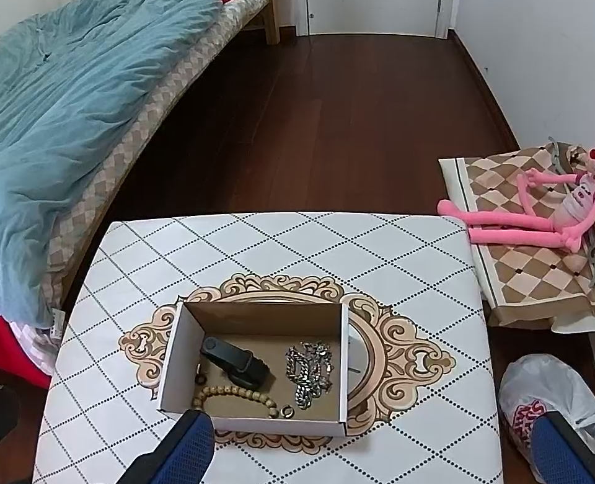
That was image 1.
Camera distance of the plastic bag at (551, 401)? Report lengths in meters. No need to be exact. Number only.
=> 0.57
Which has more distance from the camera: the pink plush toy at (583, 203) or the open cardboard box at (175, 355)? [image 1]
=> pink plush toy
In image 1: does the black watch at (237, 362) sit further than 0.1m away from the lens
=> Yes
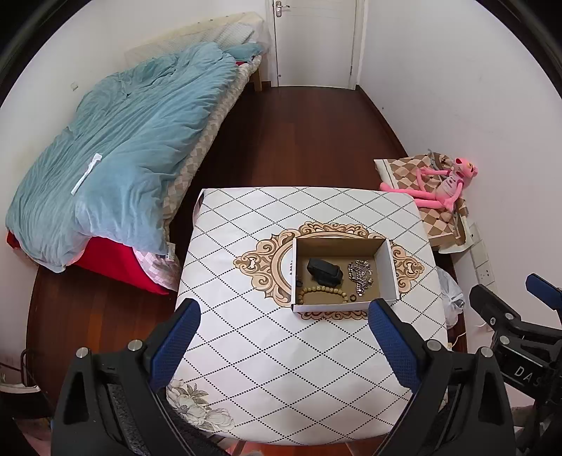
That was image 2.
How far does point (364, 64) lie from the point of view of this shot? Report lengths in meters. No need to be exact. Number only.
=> 1.54
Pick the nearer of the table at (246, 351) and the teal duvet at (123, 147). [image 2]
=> table
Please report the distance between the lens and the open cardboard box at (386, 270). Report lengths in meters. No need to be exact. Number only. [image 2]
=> 0.36
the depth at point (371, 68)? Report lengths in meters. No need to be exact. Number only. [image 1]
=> 1.81
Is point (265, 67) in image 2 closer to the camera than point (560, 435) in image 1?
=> No
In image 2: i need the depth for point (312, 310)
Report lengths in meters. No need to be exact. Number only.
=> 0.36
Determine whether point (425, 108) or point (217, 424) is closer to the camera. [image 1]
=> point (217, 424)
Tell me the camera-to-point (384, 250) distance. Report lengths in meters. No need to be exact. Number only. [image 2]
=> 0.37
